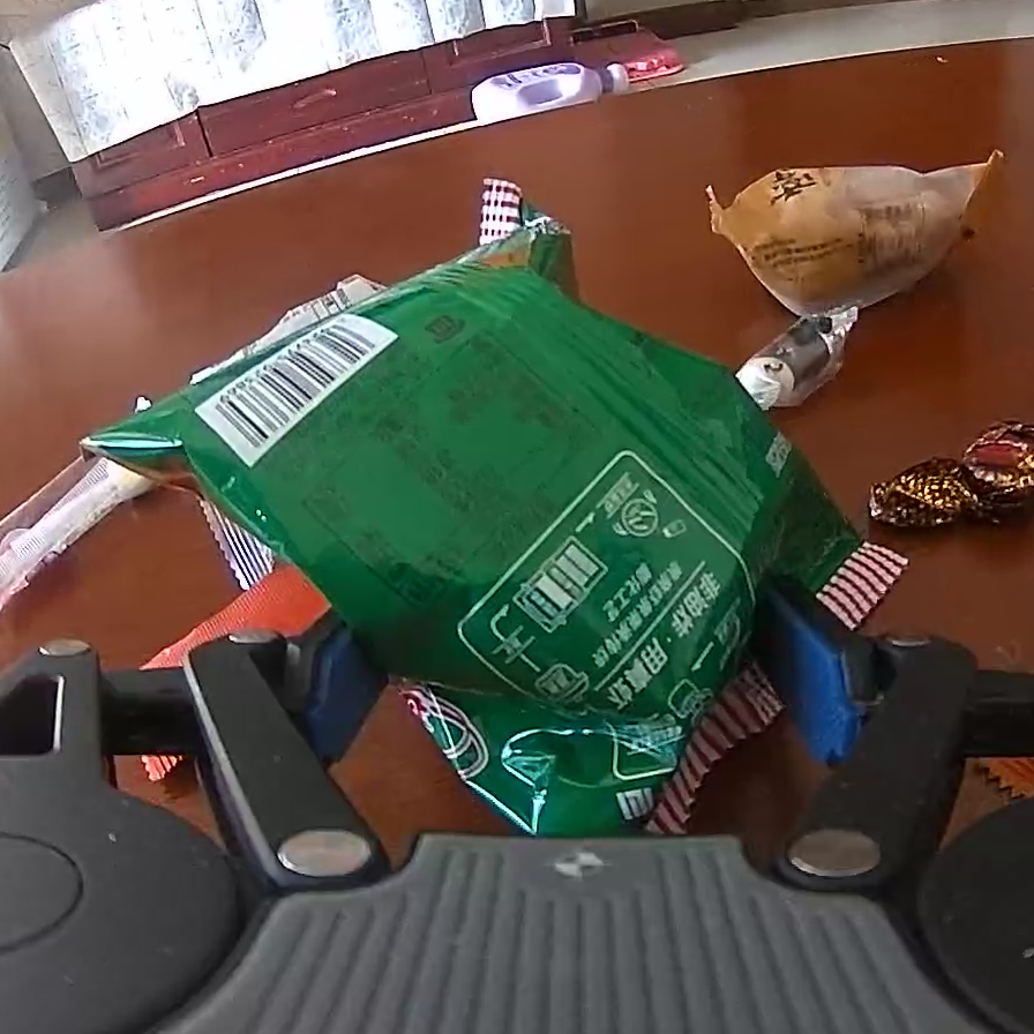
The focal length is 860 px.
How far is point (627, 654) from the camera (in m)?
0.113
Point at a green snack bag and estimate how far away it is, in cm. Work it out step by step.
Location: (541, 507)
Edges: (312, 325), (722, 687)
Size in the image = √((722 - 312)² + (687 - 325)²) = 547 px
True size ≈ 8.0 cm
Distance = focal length × true size / size in the image = 860 × 8.0 / 547 = 12.6 cm
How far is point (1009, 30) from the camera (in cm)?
210.4
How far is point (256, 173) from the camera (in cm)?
186.2
